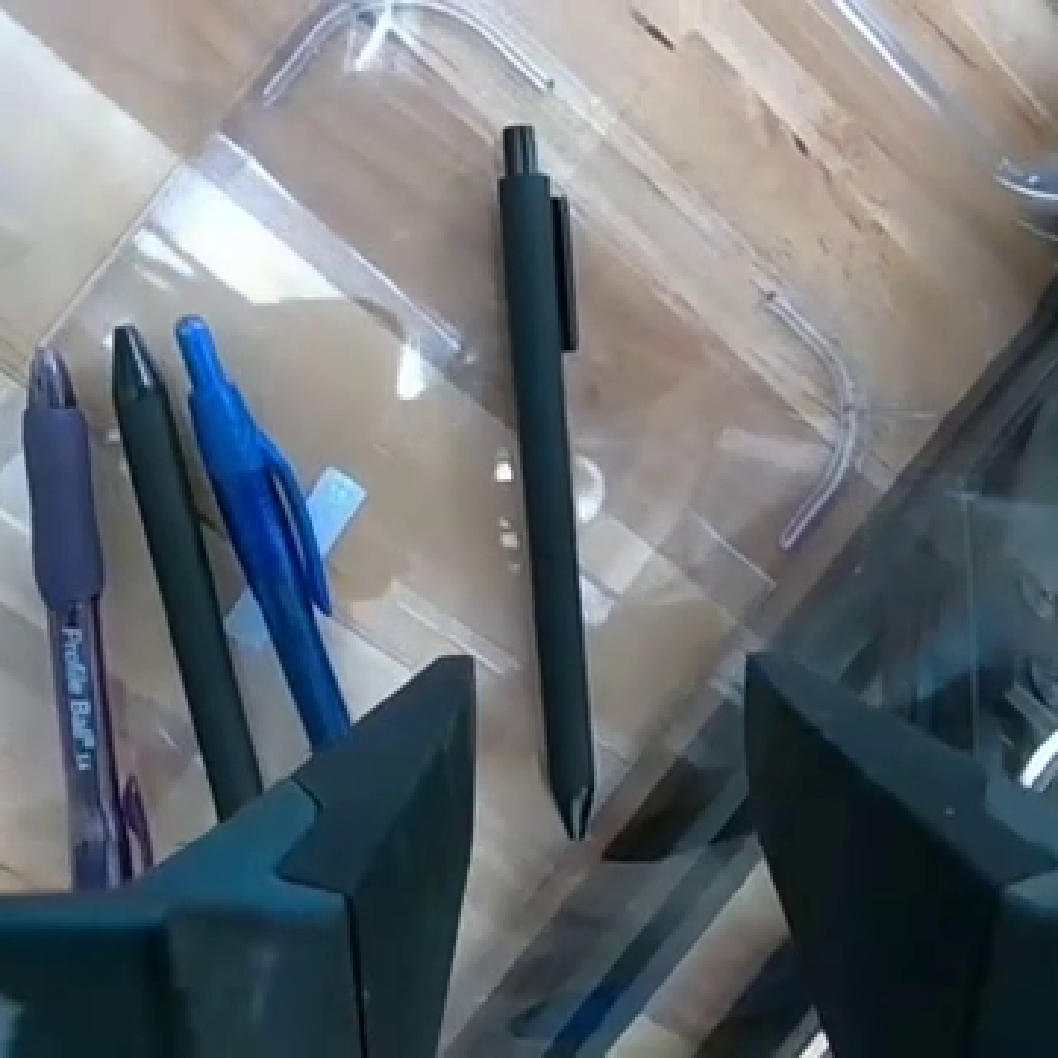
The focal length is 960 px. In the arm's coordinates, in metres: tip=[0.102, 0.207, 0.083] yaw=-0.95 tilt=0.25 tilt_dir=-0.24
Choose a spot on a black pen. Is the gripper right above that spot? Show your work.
Black pen: pixel (545, 468)
Spot straight below the gripper: (498, 532)
Offset right in the image ≈ 0.009 m
Offset up in the image ≈ 0.014 m
Image right, in the arm's axes = (cos(yaw), sin(yaw)) = (cos(-0.95), sin(-0.95)) = (0.582, -0.813)
Image up, in the arm's axes = (-sin(yaw), cos(yaw)) = (0.813, 0.582)
Move = offset right · image right + offset up · image up = 0.009 · (0.582, -0.813) + 0.014 · (0.813, 0.582) = (0.017, 0.001) m
Goal = tip + move = (0.102, 0.207) + (0.017, 0.001) = (0.119, 0.208) m
Length of the move = √(0.017² + 0.001²) = 0.017 m
Lined up (within 0.02 m)? 0.017 < 0.02, so yes
